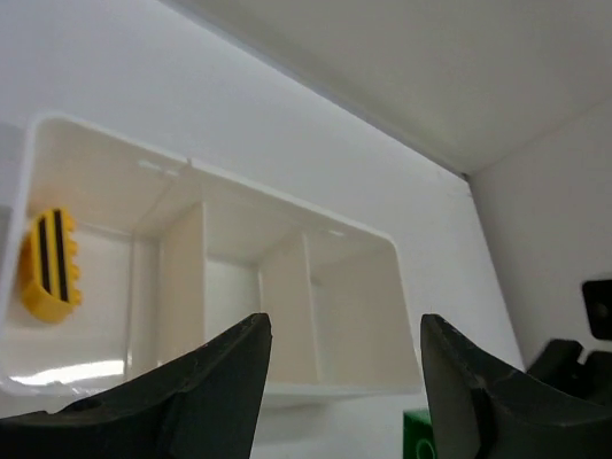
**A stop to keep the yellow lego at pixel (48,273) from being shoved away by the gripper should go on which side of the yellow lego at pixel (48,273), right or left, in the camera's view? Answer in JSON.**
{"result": "left"}

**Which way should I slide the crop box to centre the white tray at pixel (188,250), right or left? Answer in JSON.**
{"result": "left"}

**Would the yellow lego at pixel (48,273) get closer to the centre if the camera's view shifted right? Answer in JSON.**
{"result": "no"}

